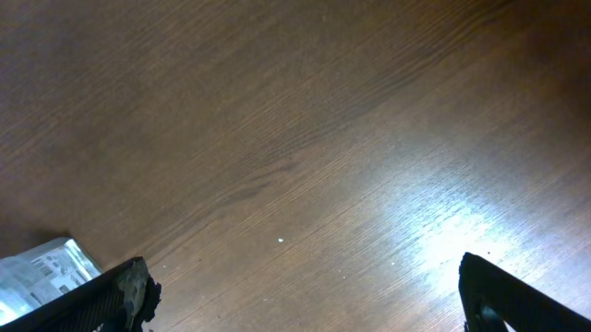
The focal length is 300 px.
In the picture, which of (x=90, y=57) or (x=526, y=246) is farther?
(x=526, y=246)

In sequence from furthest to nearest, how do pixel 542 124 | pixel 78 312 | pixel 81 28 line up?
pixel 542 124, pixel 81 28, pixel 78 312

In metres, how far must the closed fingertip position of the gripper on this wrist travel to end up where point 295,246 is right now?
0.25

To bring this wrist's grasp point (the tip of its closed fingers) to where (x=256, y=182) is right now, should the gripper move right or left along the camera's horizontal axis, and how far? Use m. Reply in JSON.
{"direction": "left", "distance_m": 0.040}

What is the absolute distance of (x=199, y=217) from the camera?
1.073 feet

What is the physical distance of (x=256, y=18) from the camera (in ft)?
1.01

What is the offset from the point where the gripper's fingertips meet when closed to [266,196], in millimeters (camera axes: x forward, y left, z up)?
(234, 29, 0)

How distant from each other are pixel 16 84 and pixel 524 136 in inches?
21.62

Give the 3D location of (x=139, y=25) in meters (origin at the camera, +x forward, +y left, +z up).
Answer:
(0.301, 0.155, 0.142)

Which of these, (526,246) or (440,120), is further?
(526,246)

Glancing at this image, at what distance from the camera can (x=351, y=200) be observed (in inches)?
13.21

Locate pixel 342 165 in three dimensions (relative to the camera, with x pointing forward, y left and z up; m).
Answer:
(0.330, -0.054, -0.001)

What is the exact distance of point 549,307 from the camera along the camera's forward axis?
0.205 ft

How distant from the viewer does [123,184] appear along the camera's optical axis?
0.32 m

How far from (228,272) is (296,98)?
20.7cm

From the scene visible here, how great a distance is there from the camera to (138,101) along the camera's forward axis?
1.016 feet

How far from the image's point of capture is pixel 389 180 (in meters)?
0.34

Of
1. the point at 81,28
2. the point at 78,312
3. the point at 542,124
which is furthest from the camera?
the point at 542,124

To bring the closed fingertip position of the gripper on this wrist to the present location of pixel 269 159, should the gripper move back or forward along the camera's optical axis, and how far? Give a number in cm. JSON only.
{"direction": "forward", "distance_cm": 23.0}

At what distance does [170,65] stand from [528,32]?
389 millimetres

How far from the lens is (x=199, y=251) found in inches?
13.04

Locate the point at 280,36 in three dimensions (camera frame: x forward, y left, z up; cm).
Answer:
(31.1, 1.3, 13.4)

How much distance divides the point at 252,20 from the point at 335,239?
0.826ft

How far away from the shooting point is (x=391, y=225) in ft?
1.12

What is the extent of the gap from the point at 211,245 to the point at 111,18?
0.841 feet

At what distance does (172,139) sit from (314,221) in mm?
178
